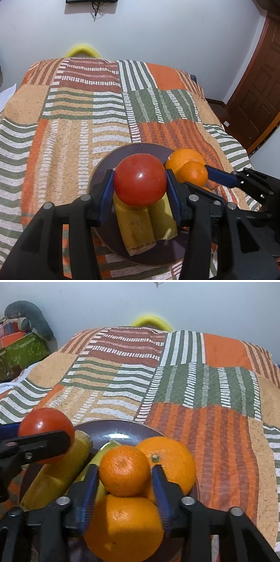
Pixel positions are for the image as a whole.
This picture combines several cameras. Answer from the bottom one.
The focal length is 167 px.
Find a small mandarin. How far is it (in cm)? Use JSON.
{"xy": [124, 470], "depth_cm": 10.4}
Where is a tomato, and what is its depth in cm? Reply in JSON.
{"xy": [42, 426], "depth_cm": 11.8}
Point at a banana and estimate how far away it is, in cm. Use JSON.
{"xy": [64, 474], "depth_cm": 14.9}
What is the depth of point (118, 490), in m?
0.106
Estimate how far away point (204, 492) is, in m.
0.153
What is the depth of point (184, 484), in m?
0.126
